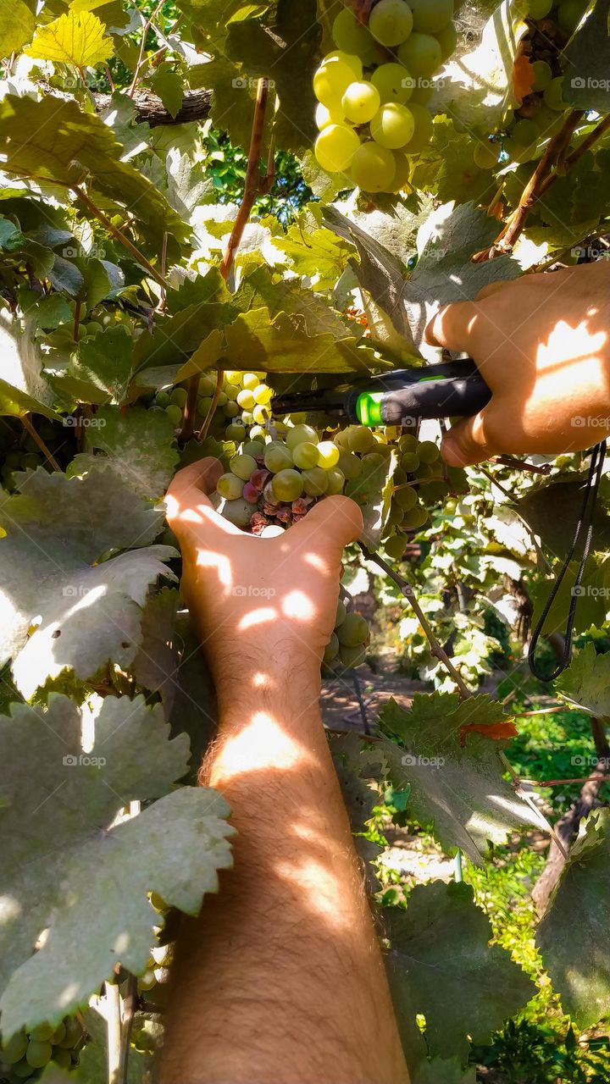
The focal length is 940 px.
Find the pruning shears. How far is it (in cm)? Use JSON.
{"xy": [397, 395], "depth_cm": 53.3}
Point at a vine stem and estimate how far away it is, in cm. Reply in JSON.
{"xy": [419, 616], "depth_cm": 65.4}
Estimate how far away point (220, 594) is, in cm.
51.3
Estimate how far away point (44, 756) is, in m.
0.427
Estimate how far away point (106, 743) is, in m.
0.432
